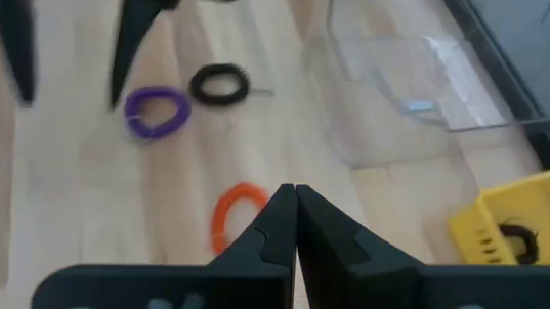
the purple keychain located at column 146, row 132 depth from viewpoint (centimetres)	27
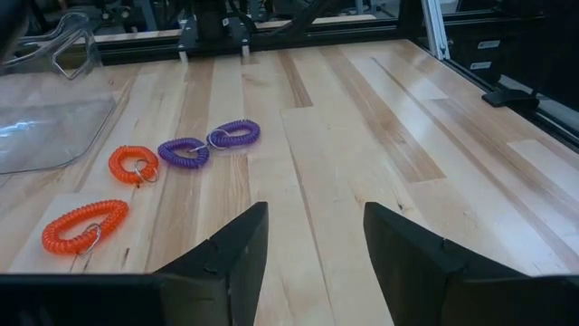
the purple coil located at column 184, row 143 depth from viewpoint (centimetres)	31
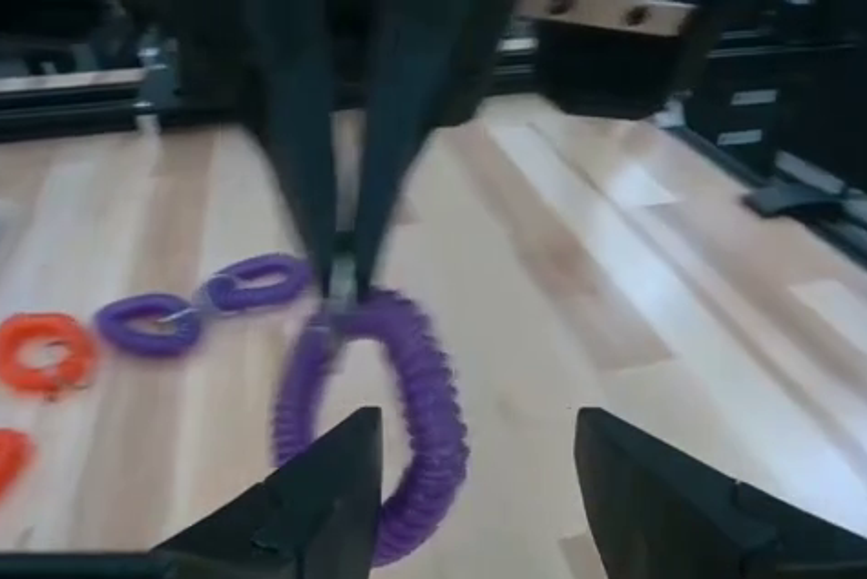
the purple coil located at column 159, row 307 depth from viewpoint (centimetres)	30
